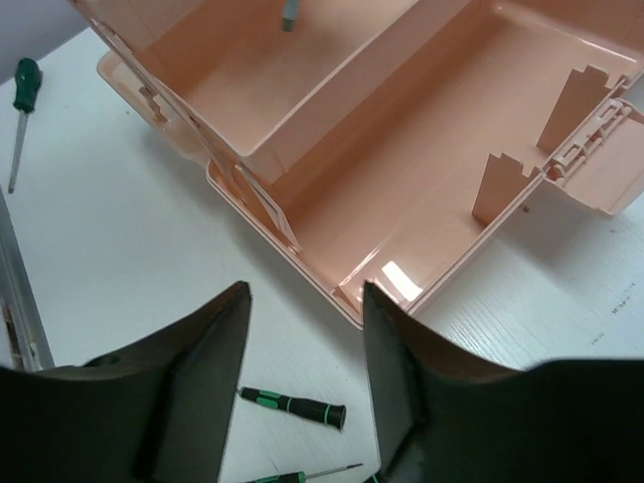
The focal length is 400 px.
Seen from the camera, point (308,175) lies at a depth of 431 mm.
Point (587,247) is at a depth of 348 mm.
Point (218,315) is at a depth of 105 mm.
From the viewpoint of this photo, point (50,157) is 559 mm away.
